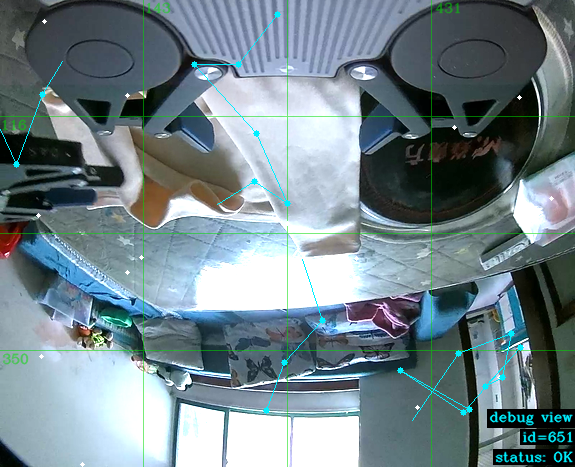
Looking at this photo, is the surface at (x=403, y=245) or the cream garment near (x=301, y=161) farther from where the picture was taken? The surface at (x=403, y=245)
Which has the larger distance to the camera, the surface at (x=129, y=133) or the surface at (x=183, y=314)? The surface at (x=183, y=314)
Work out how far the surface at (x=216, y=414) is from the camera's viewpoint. 2209 millimeters
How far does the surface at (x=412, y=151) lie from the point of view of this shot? 218 millimeters
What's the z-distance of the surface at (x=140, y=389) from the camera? 1952 millimeters
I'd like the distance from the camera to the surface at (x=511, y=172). 219 millimeters
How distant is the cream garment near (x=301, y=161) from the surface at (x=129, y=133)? 150 millimeters
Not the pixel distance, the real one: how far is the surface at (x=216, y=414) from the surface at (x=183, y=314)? 1593 millimeters
